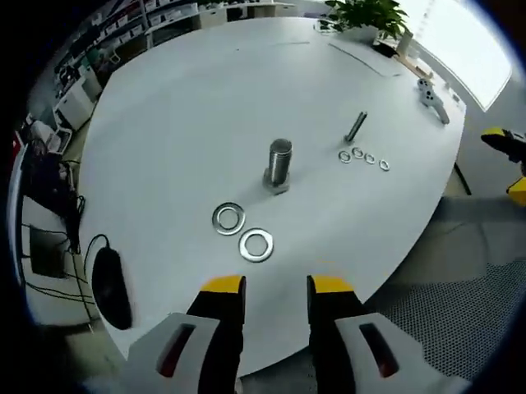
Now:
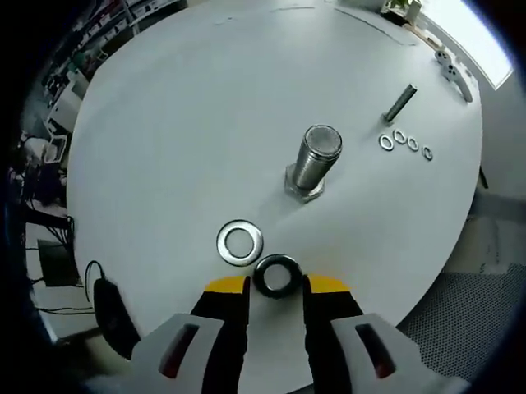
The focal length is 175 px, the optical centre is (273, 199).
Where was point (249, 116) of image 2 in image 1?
[243, 134]
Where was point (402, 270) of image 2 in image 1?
[358, 254]
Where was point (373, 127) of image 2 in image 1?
[336, 145]
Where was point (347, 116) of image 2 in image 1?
[315, 137]
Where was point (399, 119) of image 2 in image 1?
[360, 139]
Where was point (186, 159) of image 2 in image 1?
[196, 160]
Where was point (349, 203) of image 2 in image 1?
[310, 197]
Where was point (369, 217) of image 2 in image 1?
[325, 208]
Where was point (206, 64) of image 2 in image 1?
[215, 91]
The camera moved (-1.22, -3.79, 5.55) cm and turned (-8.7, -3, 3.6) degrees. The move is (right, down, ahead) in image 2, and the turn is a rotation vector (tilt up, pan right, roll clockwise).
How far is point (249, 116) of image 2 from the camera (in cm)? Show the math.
In image 1: (243, 134)
Lens distortion: too large to triangulate
Depth ≈ 15.1 cm
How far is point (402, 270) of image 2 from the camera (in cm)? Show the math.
In image 1: (358, 254)
Lens distortion: too large to triangulate
Depth ≈ 12.0 cm
